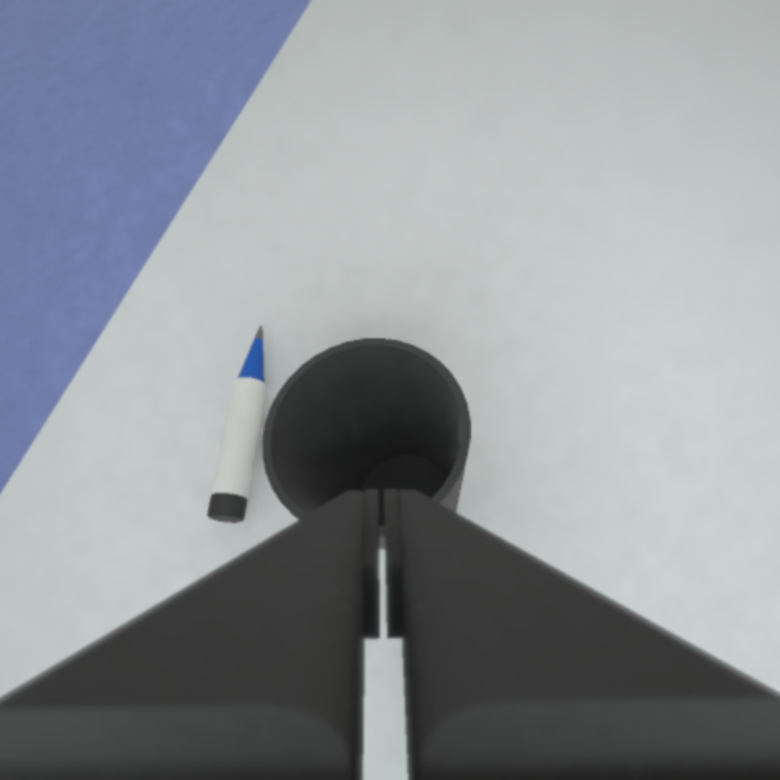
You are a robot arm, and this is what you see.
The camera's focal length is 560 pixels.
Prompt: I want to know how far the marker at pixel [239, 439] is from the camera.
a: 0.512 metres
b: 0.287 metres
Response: b

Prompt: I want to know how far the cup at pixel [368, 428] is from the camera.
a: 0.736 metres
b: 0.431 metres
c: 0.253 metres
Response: c

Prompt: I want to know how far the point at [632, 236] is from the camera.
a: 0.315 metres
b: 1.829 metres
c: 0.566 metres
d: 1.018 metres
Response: a

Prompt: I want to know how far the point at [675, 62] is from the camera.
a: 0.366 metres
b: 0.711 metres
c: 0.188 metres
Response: a

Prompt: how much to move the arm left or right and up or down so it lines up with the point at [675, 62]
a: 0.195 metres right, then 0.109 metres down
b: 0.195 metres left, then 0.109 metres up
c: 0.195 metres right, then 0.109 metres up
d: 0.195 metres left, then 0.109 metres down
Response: c

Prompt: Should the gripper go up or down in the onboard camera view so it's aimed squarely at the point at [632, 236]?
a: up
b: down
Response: a

